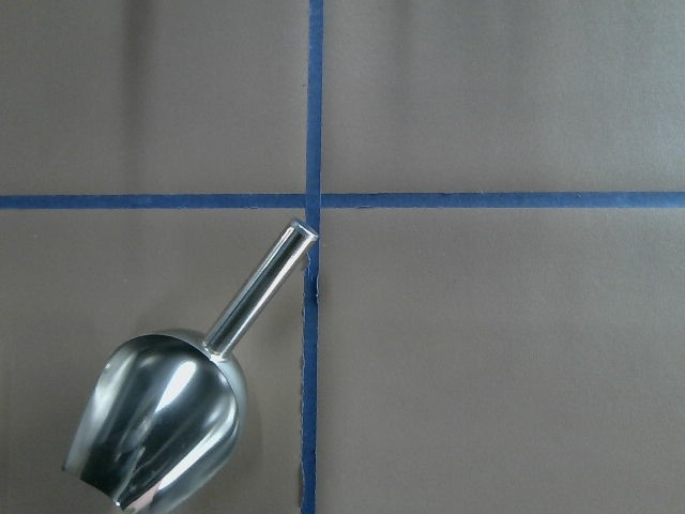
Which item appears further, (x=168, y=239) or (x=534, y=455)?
(x=168, y=239)

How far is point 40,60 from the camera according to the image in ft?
1.190

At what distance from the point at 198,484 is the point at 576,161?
0.320 metres

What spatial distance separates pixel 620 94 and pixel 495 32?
9.1 centimetres

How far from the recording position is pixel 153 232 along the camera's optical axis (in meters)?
0.351

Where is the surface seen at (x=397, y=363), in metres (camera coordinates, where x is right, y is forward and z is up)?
(0.036, 0.332, -0.073)

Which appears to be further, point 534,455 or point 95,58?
point 95,58

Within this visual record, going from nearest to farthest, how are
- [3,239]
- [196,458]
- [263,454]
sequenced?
1. [196,458]
2. [263,454]
3. [3,239]

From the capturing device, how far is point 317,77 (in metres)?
0.342

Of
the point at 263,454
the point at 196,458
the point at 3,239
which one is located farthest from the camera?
the point at 3,239

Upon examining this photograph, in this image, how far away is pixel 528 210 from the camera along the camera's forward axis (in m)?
0.326

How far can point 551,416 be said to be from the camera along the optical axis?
32.1 centimetres

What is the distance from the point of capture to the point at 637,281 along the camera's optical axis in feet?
1.045

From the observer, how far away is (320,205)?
34.0 centimetres

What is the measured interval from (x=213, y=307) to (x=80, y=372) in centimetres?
10.8

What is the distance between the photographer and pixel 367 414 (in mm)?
333

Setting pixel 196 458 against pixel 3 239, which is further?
pixel 3 239

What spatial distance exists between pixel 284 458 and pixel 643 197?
0.294 meters

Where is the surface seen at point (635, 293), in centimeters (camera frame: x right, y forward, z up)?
(18.8, 31.9, -2.5)

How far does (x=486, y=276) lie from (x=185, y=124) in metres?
0.234

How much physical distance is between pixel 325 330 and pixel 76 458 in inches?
7.20

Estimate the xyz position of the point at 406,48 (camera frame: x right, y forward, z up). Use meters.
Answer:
(0.042, 0.337, 0.141)

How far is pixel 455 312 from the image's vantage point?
0.329 metres
